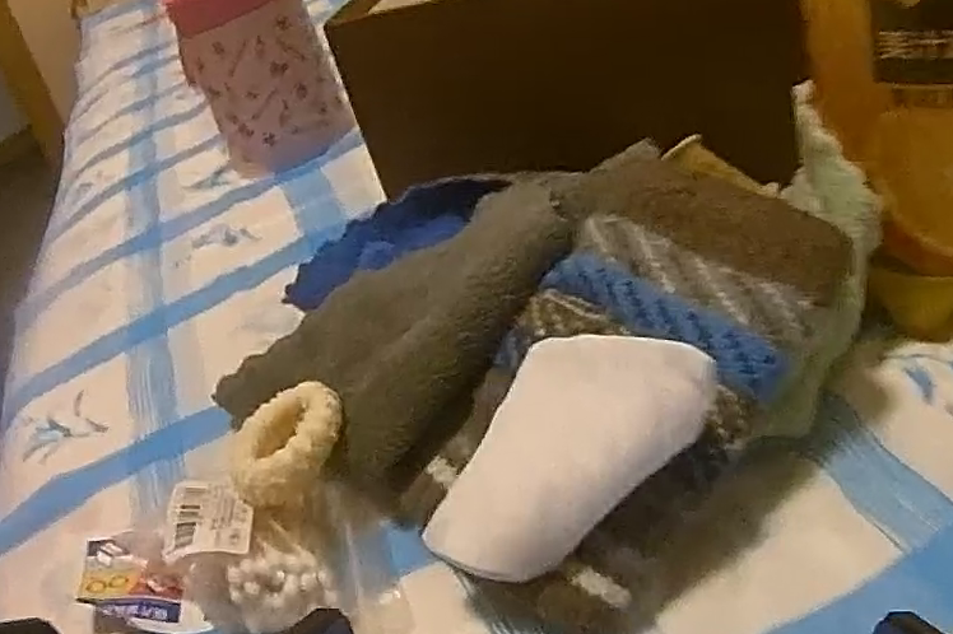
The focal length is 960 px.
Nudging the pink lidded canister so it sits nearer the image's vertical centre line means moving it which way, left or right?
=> Right.
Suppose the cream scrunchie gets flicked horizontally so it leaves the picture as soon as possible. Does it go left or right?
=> Left.
